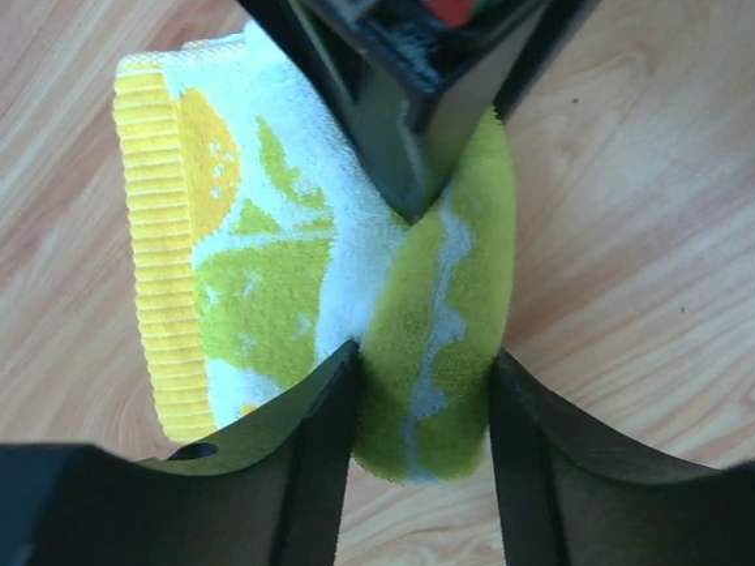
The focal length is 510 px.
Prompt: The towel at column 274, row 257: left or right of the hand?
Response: Left

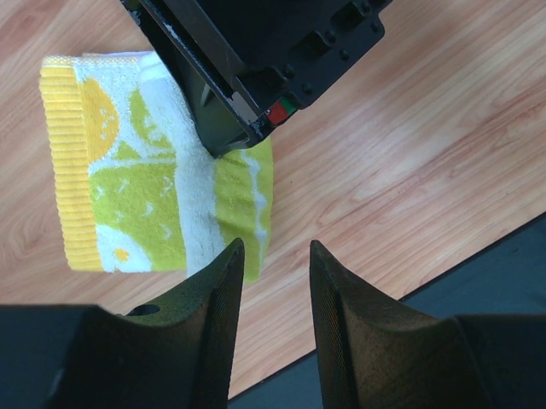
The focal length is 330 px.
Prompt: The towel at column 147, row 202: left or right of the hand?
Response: Left

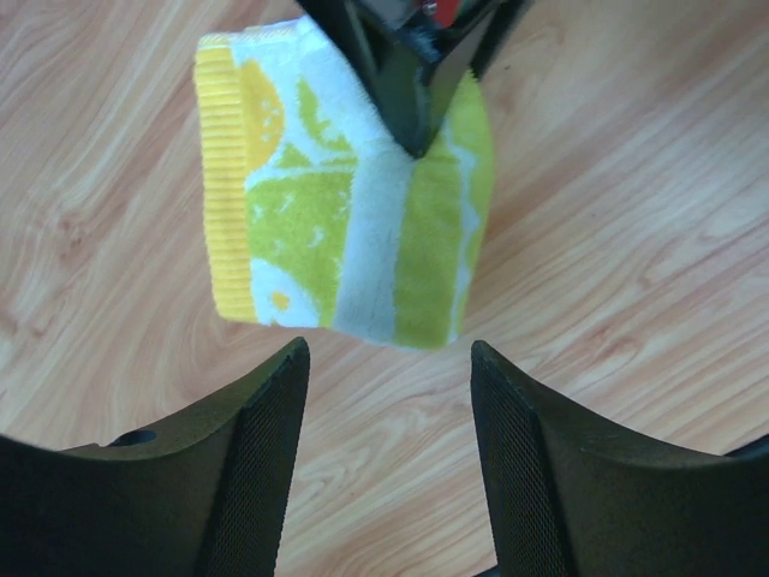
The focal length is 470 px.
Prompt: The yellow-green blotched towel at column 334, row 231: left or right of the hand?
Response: Left

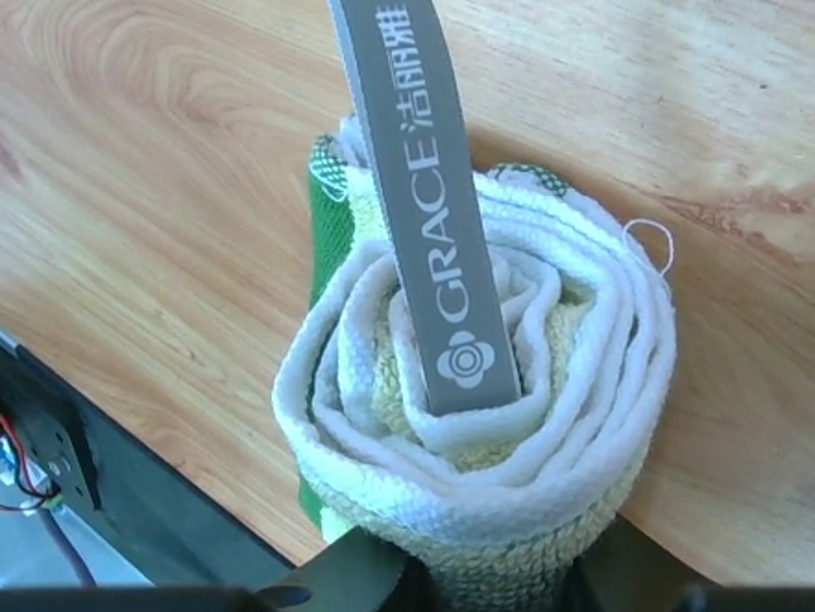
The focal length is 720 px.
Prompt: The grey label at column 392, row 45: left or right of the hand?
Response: Left

